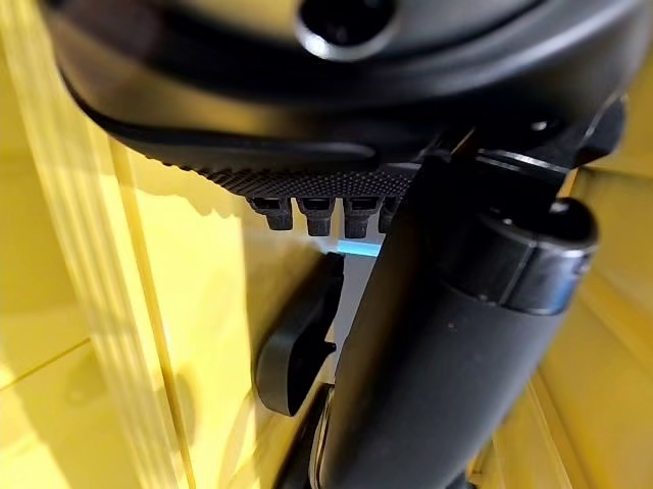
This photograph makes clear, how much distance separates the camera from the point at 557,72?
0.162ft

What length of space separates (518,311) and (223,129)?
7.3cm

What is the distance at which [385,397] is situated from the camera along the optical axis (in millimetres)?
79

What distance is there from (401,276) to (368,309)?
0.015 meters

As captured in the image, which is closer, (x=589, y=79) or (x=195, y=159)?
(x=589, y=79)

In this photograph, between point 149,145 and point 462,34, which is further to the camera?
point 149,145

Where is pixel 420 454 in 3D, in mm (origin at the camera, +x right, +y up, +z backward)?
(20, -50, -79)

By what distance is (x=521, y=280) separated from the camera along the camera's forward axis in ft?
0.193

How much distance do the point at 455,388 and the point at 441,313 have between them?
0.066 feet

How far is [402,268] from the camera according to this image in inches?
2.74

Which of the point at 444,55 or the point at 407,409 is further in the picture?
the point at 407,409

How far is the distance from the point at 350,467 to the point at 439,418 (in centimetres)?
2.7

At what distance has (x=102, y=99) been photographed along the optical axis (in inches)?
2.64

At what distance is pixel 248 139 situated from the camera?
2.69 inches

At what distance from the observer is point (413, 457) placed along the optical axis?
0.261 feet

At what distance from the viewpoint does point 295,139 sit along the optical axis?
0.212 feet

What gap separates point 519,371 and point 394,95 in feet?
0.212

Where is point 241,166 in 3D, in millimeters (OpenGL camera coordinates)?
(-25, 22, -76)

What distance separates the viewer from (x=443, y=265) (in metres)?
0.064

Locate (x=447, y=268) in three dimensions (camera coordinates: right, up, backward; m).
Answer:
(0.022, -0.002, -0.064)

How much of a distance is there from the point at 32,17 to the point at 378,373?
20.5 centimetres
